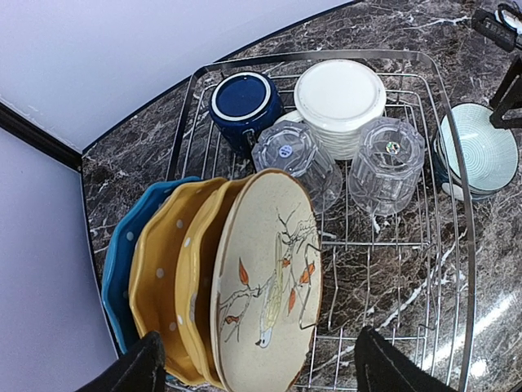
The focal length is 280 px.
(1) right of the claw: the white bowl at x=490, y=150? Return a boolean.
Solution: true
(2) On which side, left or right, of the fingers is the dish rack at x=400, y=271?
Solution: right
(3) Relative to the hand, does the dark blue mug at x=245, y=105 fall on the left or right?
Solution: left
(4) How far forward along the gripper's axis does the white bowl at x=490, y=150 sit relative to the gripper's fingertips?
Solution: about 20.3 cm
(5) What is the remaining forward travel for the fingers to reach the dish rack at x=400, y=271?
Solution: about 17.5 cm
(6) Going by the picture from the wrist, should the gripper shift up or shift down to point at the white bowl at x=490, y=150?
Solution: up
